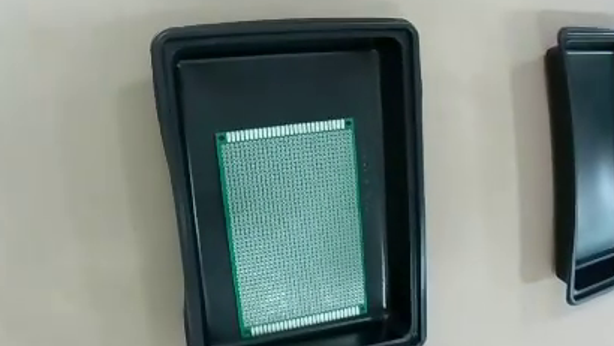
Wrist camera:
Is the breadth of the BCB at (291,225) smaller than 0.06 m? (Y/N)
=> N.
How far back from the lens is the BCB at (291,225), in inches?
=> Looks like 12.0 in.
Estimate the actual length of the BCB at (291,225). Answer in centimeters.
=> Around 12.0 cm, longest side.
